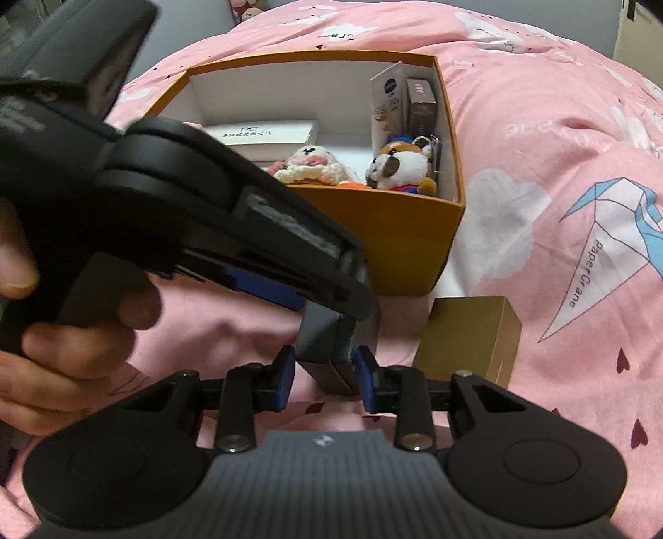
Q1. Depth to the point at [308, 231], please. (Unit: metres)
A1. 0.092

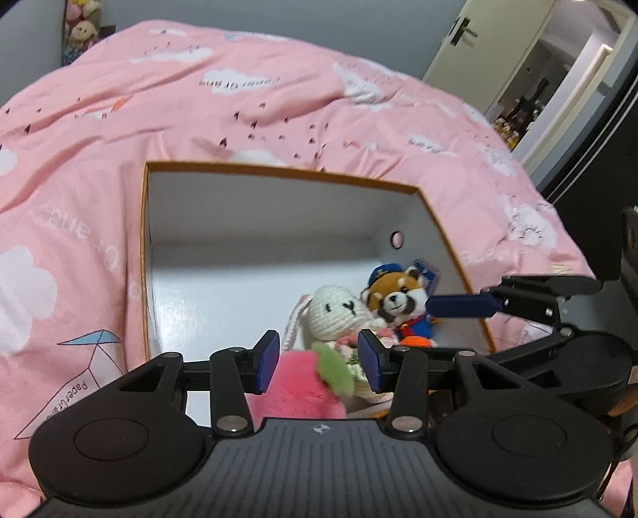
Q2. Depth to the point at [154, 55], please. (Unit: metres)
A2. 0.526

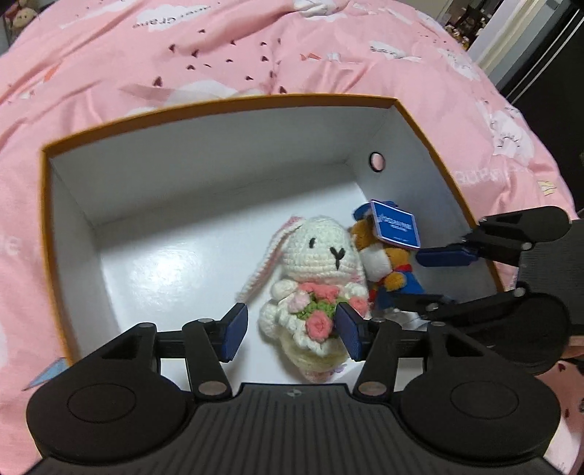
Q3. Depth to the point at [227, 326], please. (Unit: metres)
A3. 0.112

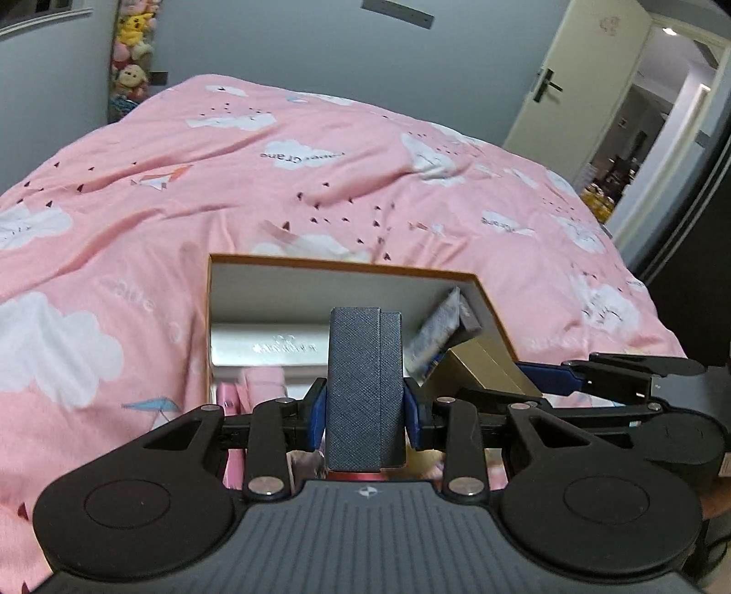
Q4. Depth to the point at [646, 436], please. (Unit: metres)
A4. 0.091

